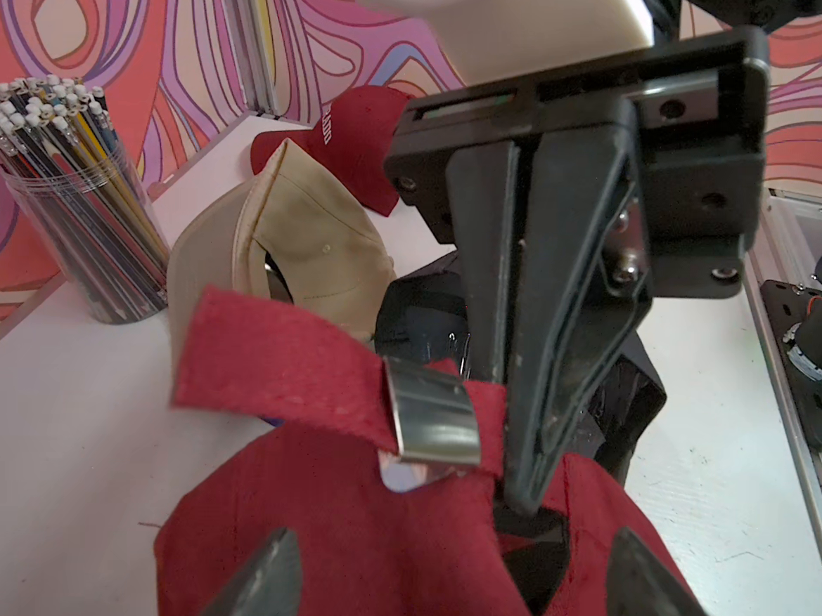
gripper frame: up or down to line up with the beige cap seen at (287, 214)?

down

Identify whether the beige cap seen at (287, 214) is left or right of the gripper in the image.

left

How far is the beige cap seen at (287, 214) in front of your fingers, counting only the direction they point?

approx. 36.1cm

